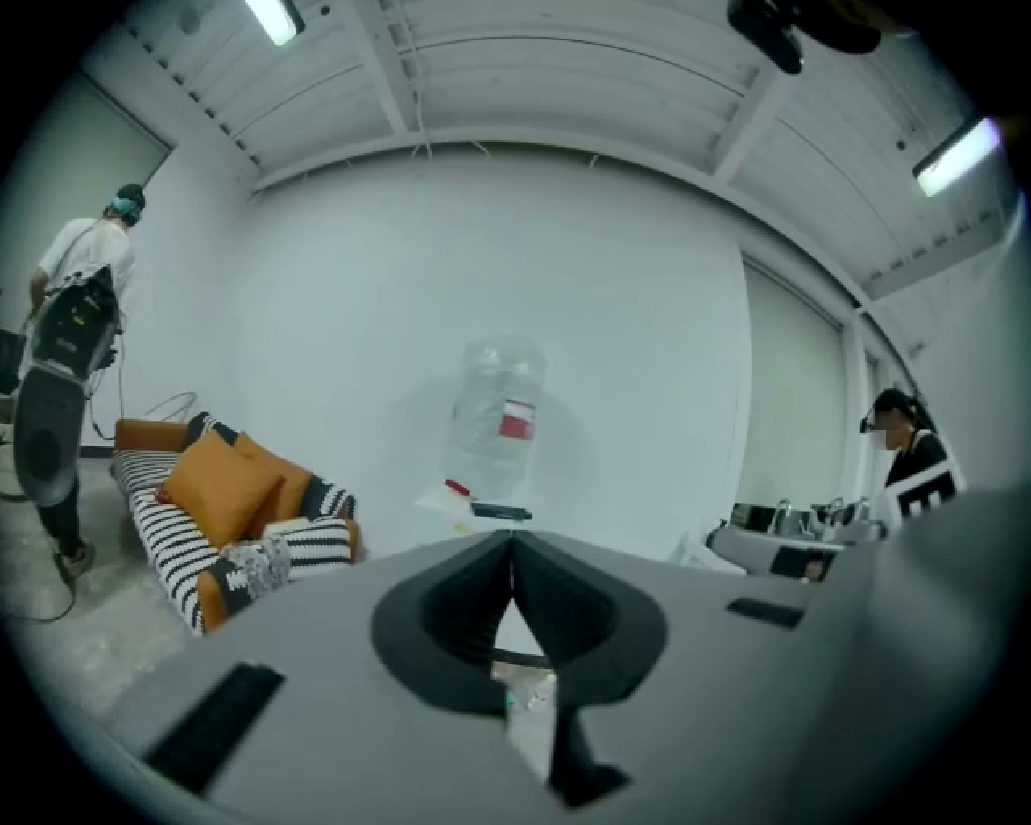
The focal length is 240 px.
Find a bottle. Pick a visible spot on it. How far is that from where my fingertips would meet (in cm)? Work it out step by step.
Where the fingertips would meet: at (531, 523), depth ≈ 11.0 cm
Bottle: at (503, 371), depth ≈ 71.3 cm
Forward = object depth - fingertip depth = 71.3 - 11.0 = 60.3 cm
Right of the fingertips ≈ -4.1 cm
Down from the fingertips ≈ -17.3 cm
Distance = √(forward² + right² + down²) = √(60.3² + (-4.1)² + (-17.3)²) = 62.9 cm
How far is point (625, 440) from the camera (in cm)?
87.3
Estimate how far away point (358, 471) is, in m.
0.907
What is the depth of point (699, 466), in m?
0.849
